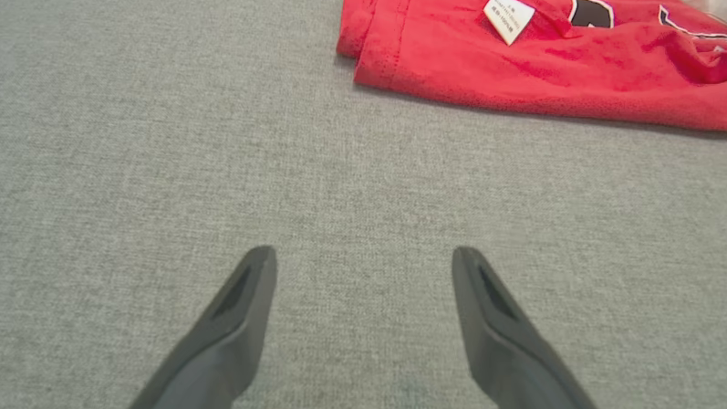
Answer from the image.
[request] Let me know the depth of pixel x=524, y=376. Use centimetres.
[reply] 7.1 cm
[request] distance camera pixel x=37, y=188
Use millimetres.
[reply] 157 mm
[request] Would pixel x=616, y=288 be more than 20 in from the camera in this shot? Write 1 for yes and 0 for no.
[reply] 0
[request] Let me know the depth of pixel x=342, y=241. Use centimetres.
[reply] 16.0 cm
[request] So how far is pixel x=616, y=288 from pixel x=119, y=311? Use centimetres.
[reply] 17.1 cm
